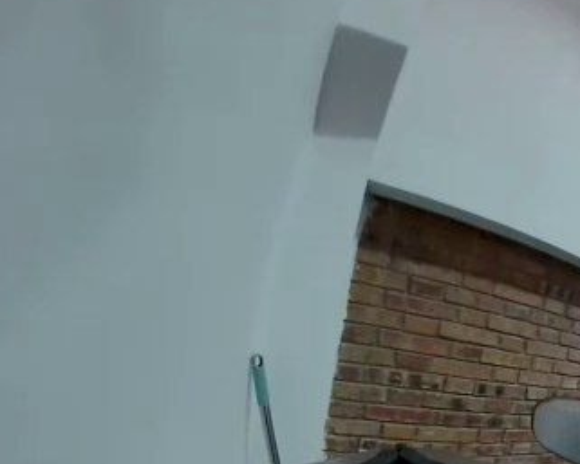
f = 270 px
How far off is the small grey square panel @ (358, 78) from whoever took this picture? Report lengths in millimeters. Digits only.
559
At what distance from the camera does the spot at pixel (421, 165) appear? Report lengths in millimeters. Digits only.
630
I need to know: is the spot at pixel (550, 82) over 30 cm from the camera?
Yes.
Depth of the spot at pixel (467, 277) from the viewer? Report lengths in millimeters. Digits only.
713
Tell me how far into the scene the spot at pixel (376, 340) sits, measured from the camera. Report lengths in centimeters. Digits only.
70.9
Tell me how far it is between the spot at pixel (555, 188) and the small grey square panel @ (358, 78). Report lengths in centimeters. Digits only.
63.2
